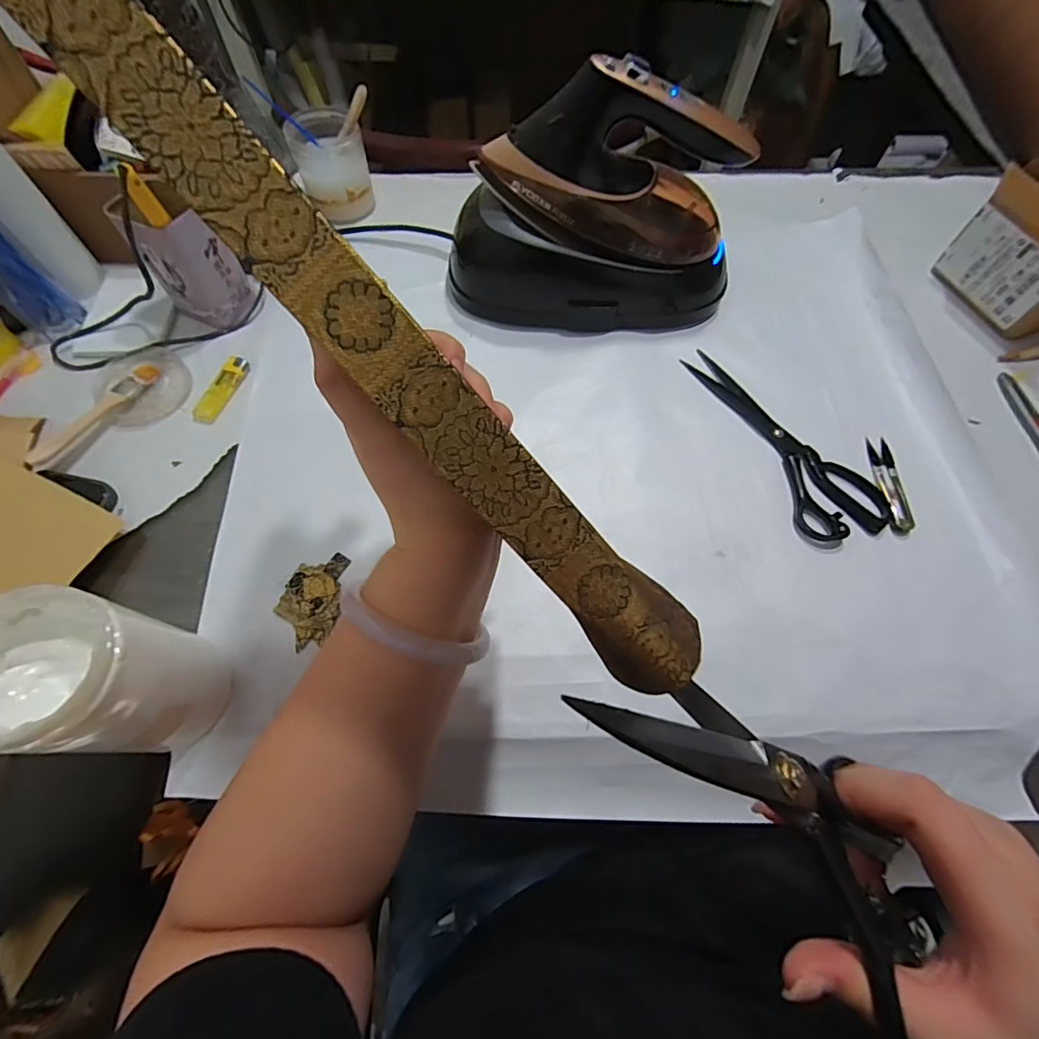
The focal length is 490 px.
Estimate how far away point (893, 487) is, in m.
0.461
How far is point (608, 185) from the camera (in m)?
0.405
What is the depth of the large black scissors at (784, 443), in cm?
48.6
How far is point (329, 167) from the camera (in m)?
0.561
